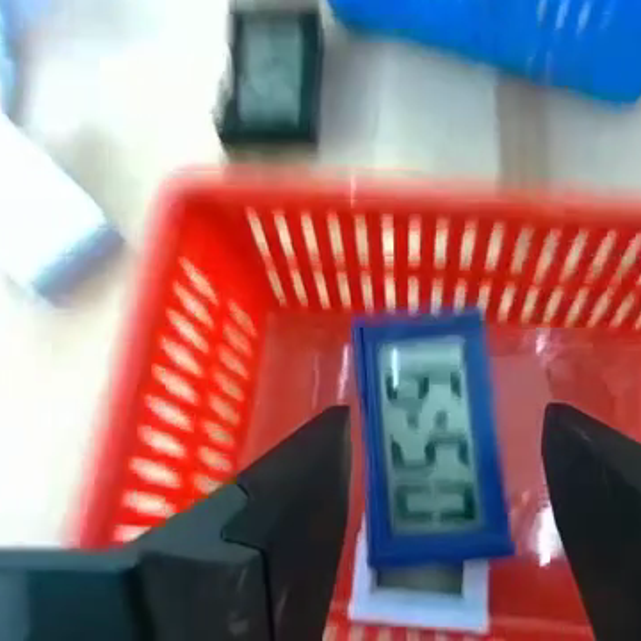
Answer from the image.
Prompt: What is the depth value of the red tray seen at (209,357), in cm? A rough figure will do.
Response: 15 centimeters

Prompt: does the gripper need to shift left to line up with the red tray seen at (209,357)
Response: Yes

